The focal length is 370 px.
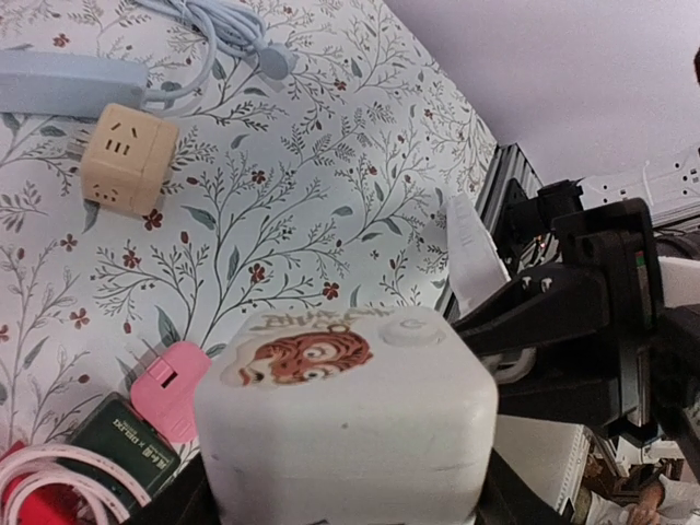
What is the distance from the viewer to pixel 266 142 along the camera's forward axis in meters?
0.339

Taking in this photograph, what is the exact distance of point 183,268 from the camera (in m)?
0.267

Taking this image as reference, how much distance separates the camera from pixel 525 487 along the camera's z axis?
0.199 feet

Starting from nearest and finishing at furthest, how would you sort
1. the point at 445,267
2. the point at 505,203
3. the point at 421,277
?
1. the point at 421,277
2. the point at 445,267
3. the point at 505,203

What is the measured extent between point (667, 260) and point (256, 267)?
0.280 metres

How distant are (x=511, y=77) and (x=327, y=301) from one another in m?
0.557

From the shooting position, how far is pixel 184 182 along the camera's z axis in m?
0.282

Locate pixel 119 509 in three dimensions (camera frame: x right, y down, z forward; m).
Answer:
(-0.115, 0.127, 0.135)

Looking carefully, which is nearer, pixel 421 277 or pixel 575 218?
pixel 575 218

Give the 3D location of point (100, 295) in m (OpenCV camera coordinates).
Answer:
(-0.175, 0.027, 0.224)

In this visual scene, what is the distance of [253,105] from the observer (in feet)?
1.112

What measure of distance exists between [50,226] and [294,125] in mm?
249

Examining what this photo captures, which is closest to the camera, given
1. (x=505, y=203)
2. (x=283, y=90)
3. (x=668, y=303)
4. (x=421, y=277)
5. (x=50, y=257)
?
(x=668, y=303)

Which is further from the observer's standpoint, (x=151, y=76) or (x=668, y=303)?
(x=151, y=76)

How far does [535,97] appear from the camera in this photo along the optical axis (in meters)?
0.605

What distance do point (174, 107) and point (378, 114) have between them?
25.4 centimetres

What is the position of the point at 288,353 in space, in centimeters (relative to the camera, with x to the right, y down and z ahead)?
(-1.2, 2.0, 7.5)

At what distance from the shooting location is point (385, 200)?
1.358 feet

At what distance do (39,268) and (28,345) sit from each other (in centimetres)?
5.4

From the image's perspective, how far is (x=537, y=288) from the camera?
142 mm

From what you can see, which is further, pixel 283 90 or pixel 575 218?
pixel 283 90

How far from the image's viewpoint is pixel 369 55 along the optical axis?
1.545 ft

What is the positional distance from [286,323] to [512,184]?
62.8 centimetres
